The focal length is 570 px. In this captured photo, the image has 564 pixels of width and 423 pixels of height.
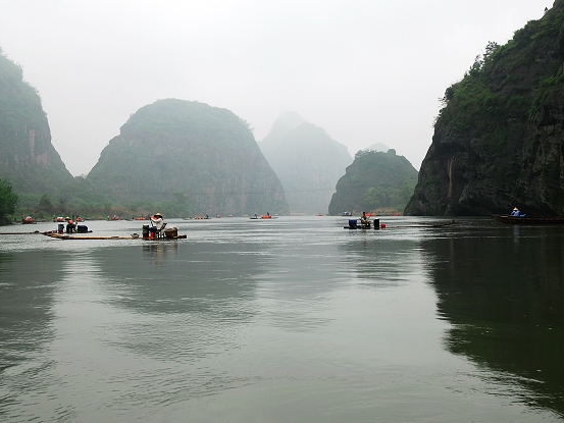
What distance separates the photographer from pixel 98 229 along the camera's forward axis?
72.0 meters

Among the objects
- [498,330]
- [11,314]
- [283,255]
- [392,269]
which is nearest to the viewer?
[498,330]

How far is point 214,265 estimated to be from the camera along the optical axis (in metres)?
20.1

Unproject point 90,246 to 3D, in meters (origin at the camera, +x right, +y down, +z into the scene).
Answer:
(-11.61, 2.10, 34.51)

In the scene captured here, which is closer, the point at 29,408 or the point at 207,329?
the point at 29,408

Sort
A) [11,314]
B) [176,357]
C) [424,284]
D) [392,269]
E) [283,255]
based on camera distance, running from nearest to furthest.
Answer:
[176,357]
[11,314]
[424,284]
[392,269]
[283,255]

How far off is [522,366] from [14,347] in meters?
6.44

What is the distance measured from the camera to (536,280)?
45.5 ft

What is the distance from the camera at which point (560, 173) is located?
74.5 m

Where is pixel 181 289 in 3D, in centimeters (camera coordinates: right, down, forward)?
(-239, 186, 1349)

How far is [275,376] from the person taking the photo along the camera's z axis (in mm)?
6150

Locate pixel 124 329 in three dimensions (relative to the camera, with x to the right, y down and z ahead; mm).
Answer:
(-2438, 1837, 8838)

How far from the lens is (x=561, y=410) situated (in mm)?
5011

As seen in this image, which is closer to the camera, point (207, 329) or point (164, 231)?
point (207, 329)

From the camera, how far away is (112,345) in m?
7.78

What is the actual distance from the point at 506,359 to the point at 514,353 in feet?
1.17

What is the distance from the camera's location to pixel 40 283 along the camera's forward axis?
15114 millimetres

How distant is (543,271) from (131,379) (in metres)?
13.2

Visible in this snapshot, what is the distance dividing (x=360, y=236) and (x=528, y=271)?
24704 millimetres

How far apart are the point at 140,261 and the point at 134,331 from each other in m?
13.8

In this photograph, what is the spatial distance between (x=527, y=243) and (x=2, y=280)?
23974 millimetres

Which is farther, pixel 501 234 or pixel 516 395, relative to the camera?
pixel 501 234

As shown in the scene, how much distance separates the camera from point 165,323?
9243mm
